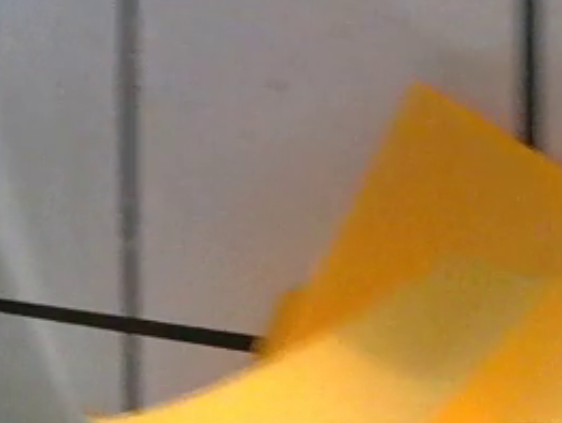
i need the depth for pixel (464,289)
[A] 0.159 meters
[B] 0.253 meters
A
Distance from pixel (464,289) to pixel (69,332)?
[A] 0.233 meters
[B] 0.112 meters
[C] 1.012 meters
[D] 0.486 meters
B
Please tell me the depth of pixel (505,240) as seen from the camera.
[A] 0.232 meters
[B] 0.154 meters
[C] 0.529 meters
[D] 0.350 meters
B
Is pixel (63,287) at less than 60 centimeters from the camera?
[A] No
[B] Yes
B
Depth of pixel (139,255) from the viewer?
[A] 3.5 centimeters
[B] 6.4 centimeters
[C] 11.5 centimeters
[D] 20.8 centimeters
D
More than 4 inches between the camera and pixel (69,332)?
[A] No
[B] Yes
B
